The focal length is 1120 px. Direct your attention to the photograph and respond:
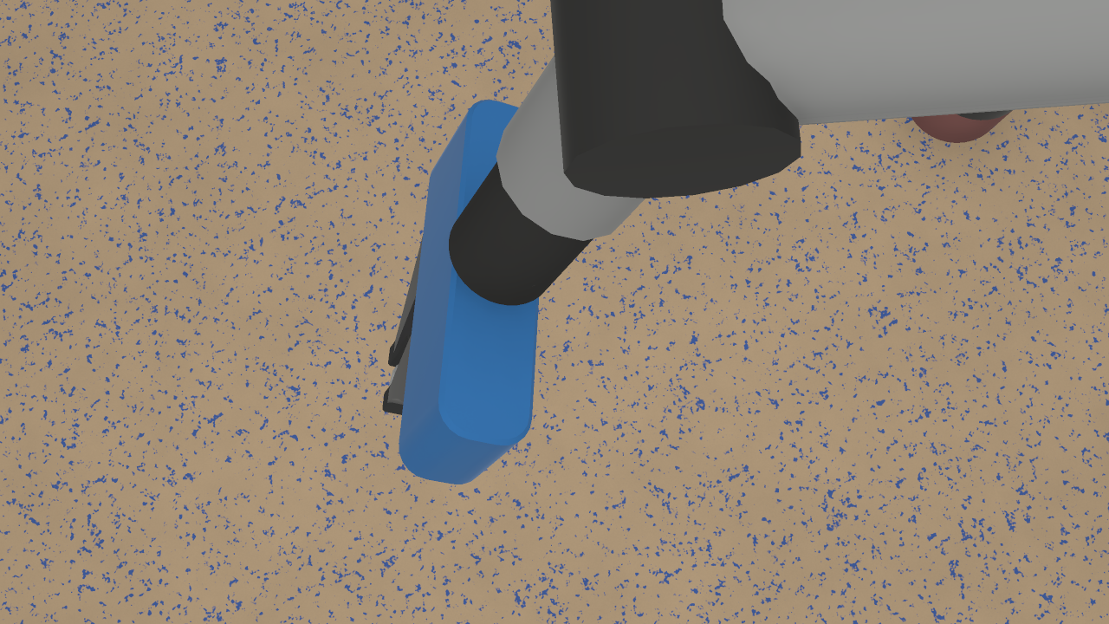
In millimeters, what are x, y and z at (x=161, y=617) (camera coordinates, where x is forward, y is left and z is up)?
(626, 220, -171)

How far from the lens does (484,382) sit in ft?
1.287

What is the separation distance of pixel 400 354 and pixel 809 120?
0.873 ft

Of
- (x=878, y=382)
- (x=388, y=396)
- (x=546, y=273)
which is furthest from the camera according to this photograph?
(x=878, y=382)

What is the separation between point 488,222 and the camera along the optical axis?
0.375 metres

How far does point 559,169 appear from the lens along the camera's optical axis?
1.081 ft

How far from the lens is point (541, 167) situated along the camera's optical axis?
0.335 m

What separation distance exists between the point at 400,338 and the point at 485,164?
106 millimetres

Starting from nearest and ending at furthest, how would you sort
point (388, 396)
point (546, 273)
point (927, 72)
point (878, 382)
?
point (927, 72) → point (546, 273) → point (388, 396) → point (878, 382)

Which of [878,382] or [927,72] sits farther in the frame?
[878,382]

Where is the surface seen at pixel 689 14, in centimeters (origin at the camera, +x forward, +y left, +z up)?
(27.7, -3.3, 7.4)

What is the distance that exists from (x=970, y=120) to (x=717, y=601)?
0.306 meters

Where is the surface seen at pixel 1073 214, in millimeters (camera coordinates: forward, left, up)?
(663, -308, 58)

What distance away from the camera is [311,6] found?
2.260 feet

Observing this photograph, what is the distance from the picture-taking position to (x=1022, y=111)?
674 millimetres

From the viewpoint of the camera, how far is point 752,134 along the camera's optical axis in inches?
11.12

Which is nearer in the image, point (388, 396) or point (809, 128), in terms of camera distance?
point (388, 396)

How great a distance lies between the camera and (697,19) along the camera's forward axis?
277mm

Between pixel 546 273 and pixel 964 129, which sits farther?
pixel 964 129

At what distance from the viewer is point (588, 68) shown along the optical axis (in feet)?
0.942

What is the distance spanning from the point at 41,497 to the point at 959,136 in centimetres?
57.2

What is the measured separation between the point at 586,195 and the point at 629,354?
324 millimetres

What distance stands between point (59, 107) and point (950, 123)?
1.739 feet
